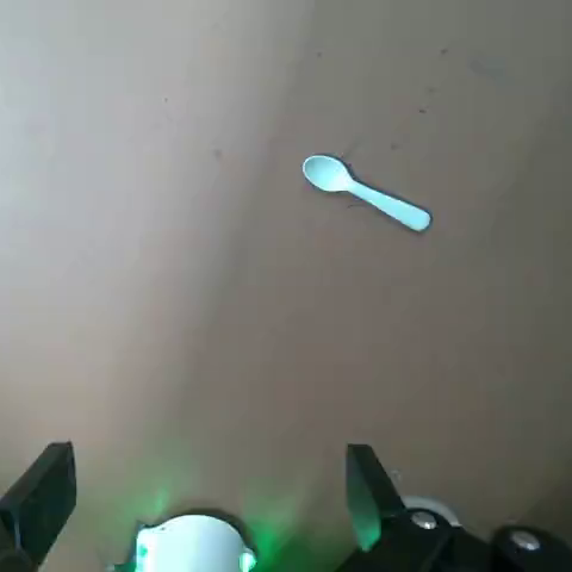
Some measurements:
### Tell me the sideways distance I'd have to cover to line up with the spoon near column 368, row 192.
Right 5.7 in.

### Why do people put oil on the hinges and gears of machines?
Oil reduces friction, so the parts move smoothly and wear out more slowly.

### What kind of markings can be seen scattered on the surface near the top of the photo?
Small dark specks

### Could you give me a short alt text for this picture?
A small pale spoon lies on a plain brownish surface, with dark gripper jaws at the bottom edge.

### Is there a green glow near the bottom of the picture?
Yes, there is

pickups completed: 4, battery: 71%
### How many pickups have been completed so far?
4 pickups

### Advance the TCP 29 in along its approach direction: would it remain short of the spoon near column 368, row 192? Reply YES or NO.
NO.

